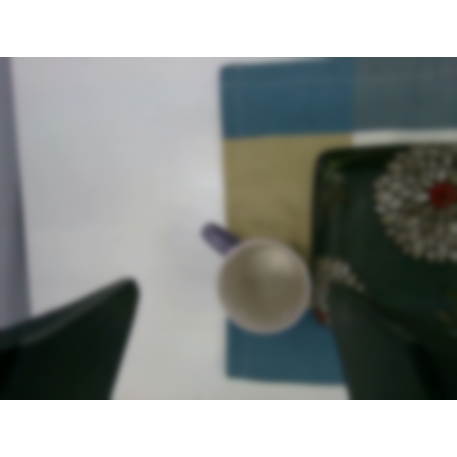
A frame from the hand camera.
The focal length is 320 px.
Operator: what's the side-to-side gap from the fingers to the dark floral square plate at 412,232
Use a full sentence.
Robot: Measured sideways from the fingers, the position of the dark floral square plate at 412,232 is 186 millimetres to the right.
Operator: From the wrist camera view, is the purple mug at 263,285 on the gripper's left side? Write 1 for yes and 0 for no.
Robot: 0
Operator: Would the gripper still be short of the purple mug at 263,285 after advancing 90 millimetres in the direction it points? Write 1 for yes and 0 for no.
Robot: 1
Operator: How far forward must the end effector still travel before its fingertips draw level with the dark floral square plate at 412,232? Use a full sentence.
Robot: Measured along the approach axis, the fingertips are short of the dark floral square plate at 412,232 by 152 millimetres.
